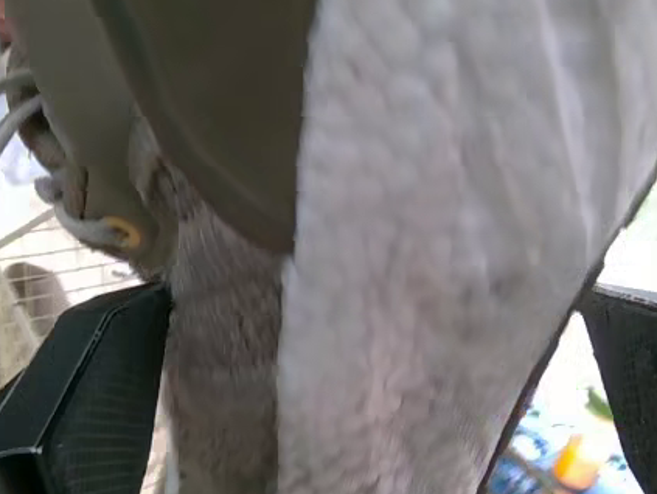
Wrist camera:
Input: What's the z-distance of the surface at 577,208 from the camera, in centimetres?
Output: Roughly 7.5 cm.
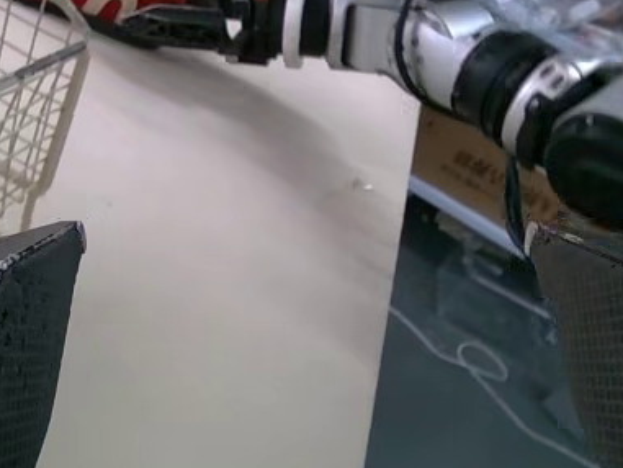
Input: What's the z-distance of the surface at 568,283 from the camera, in centimetres?
Output: Roughly 9.7 cm.
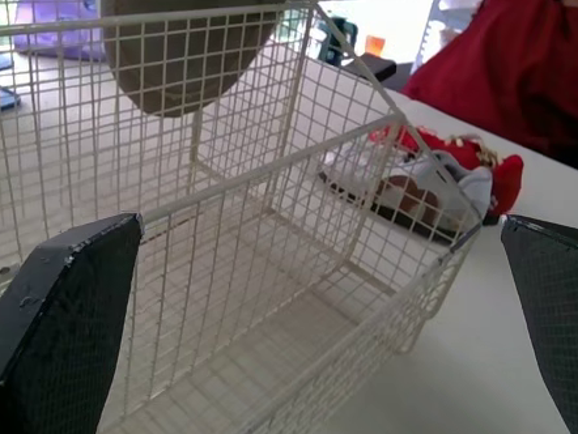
Input: What's the z-distance of the surface at 561,263 from the camera, in centimetres?
Output: Roughly 8.3 cm.
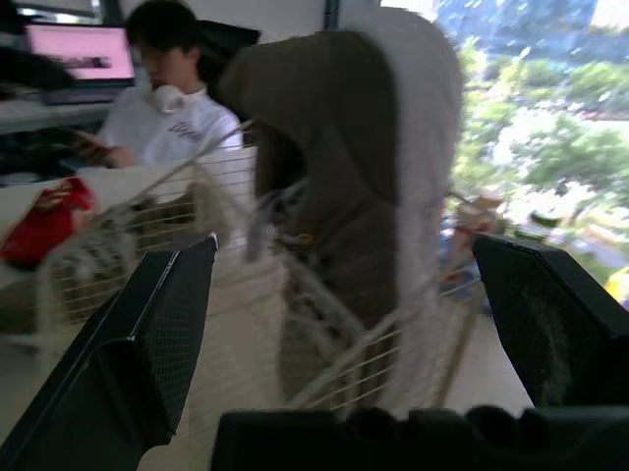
Input: What's the z-distance of the surface at 310,55 from the camera, in centimetres?
Output: Roughly 18.3 cm.
